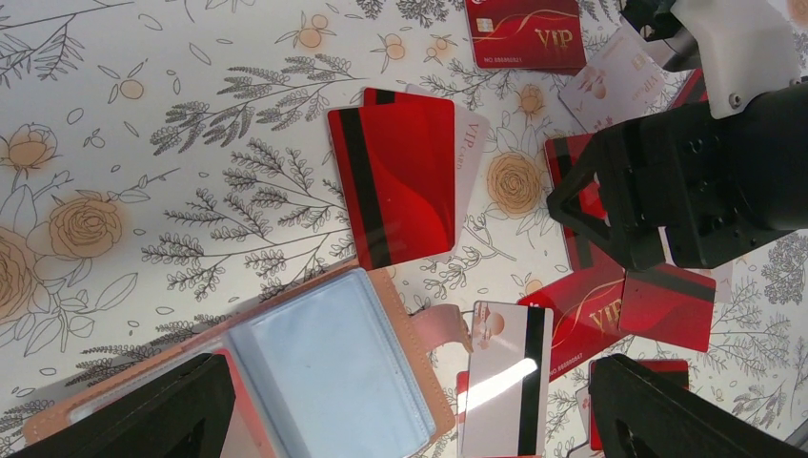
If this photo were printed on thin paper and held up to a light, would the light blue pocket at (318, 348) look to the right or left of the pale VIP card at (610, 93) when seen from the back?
right

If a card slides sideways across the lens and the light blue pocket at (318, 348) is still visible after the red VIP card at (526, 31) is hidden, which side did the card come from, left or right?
right

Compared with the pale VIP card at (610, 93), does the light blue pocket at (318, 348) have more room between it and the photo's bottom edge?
no

